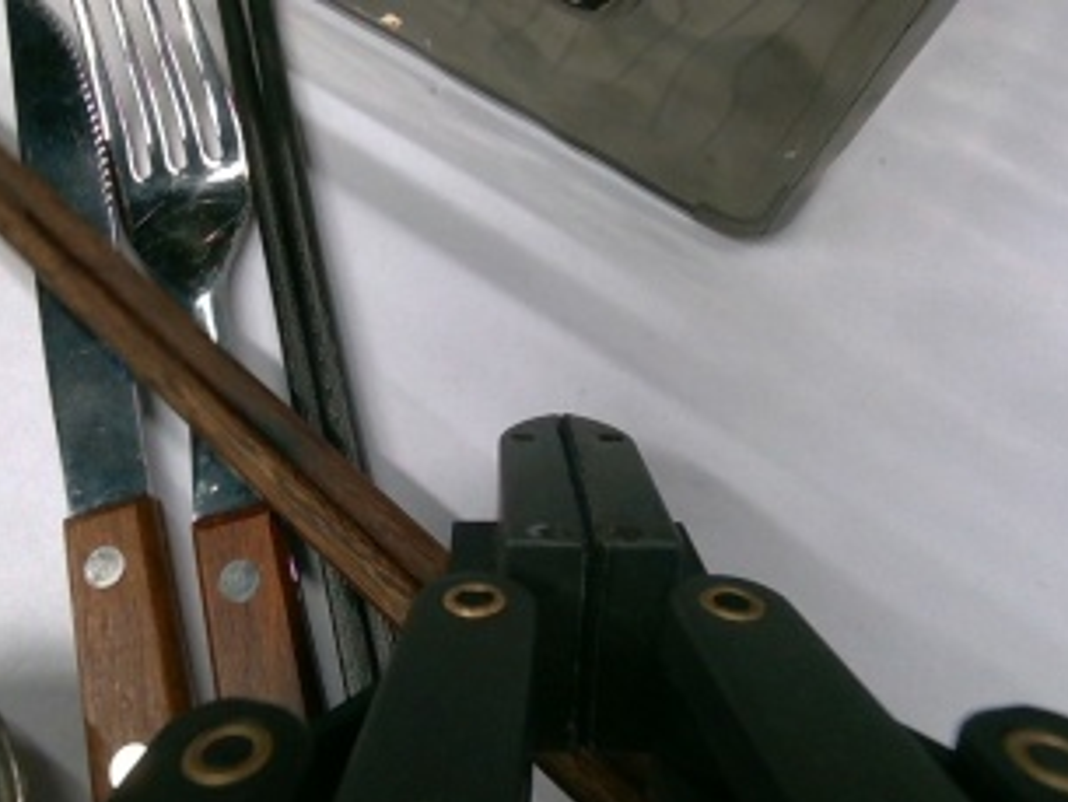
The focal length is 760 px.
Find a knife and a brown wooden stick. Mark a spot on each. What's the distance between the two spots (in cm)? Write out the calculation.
Knife: at (131, 639), depth: about 10.4 cm
Brown wooden stick: at (344, 516), depth: about 11.0 cm
Offset across the image: about 3.3 cm
Depth offset = 11.0 - 10.4 = 0.6 cm
Total distance = sqrt(offset across the image^2 + depth offset^2) = sqrt(3.3^2 + 0.6^2) = 3.4 cm
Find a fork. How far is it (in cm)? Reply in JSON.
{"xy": [166, 113], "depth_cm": 13.6}
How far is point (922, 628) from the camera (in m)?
0.114
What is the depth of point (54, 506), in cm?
11.7
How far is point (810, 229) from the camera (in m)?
0.132
